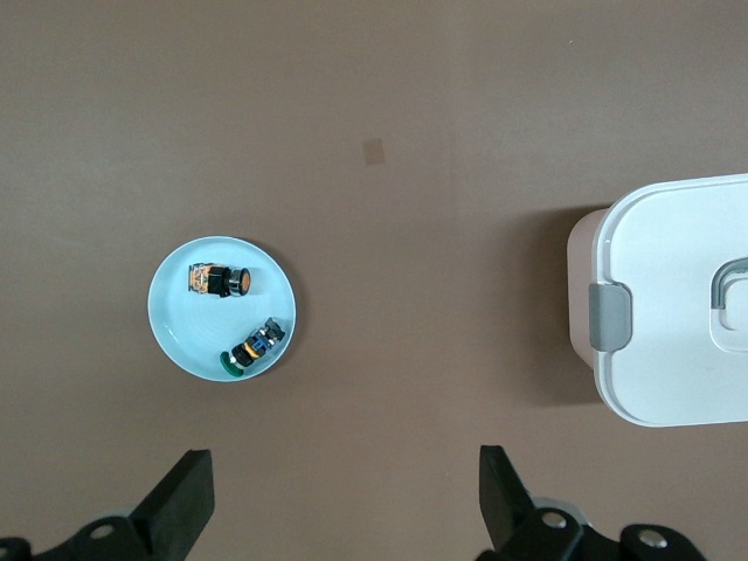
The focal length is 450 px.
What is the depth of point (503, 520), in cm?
11.9
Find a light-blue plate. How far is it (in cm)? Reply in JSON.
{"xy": [195, 326], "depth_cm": 58.0}
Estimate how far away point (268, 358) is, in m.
0.574
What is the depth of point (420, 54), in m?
0.529
